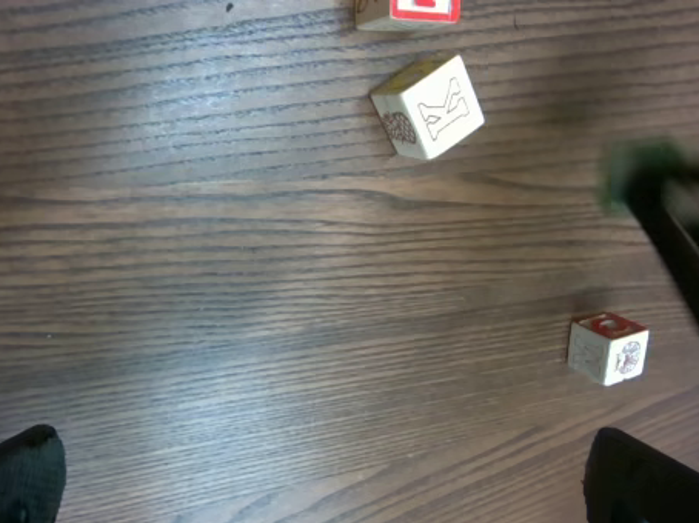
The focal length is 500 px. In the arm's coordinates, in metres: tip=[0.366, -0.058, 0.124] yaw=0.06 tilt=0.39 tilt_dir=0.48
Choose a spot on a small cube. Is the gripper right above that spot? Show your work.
Small cube: pixel (608, 339)
Where the gripper would land: (206, 268)
Offset right in the picture ≈ 0.217 m
Offset up in the picture ≈ -0.054 m
Picture right, in the arm's axes = (cos(yaw), sin(yaw)) = (cos(0.06), sin(0.06)) = (0.998, 0.060)
Picture up, in the arm's axes = (-sin(yaw), cos(yaw)) = (-0.060, 0.998)
Move = offset right × picture right + offset up × picture up = 0.217 × (0.998, 0.060) + (-0.054) × (-0.060, 0.998) = (0.220, -0.041) m
Target = tip + move = (0.366, -0.058) + (0.220, -0.041) = (0.586, -0.099) m
Length of the move = √(0.220² + (-0.041)²) = 0.224 m
Lined up (within 0.02 m)? 0.224 ≥ 0.02, so no
